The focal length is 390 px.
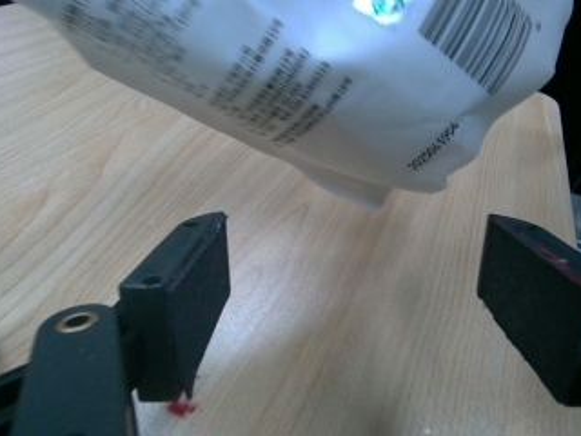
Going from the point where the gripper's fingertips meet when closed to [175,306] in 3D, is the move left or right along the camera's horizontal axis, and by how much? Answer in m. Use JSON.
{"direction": "left", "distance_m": 0.037}

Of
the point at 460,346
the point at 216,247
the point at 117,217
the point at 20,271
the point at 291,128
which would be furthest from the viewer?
the point at 117,217

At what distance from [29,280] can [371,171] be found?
14.7cm

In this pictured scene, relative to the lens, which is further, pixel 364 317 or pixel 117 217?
pixel 117 217

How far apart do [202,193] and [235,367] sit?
0.104 m

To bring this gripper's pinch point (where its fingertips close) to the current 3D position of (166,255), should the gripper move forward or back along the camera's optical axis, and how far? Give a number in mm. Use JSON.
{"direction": "back", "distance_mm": 33}

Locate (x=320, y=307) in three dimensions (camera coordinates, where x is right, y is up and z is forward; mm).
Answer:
(12, -36, 158)

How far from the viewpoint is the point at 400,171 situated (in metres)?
0.121

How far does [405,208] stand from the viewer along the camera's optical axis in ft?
0.678

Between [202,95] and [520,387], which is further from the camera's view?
[520,387]

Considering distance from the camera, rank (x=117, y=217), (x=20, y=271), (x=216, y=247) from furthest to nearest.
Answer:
(x=117, y=217), (x=20, y=271), (x=216, y=247)

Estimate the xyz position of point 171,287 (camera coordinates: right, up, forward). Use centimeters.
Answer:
(-2.0, -1.2, 6.8)

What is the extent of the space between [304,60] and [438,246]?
12.3 cm

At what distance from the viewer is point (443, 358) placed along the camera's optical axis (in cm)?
14.1

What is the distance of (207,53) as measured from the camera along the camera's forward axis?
0.097 metres

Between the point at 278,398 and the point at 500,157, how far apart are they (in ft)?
0.680

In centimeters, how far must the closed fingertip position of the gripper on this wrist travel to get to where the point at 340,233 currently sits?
8.1

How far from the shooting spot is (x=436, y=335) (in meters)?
0.148

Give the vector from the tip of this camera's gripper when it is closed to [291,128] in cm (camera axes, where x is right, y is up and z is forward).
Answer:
(-1.7, 3.2, 0.2)

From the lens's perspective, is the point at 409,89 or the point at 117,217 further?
the point at 117,217

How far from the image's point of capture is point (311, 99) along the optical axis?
0.338 feet

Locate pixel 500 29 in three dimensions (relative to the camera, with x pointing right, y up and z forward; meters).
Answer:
(0.055, 0.049, 0.098)

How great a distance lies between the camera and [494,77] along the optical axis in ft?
0.337

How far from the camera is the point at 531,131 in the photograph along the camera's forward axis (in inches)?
10.76

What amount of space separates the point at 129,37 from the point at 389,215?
14.5cm

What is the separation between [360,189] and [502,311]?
0.238ft

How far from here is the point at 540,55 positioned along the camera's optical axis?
0.337ft
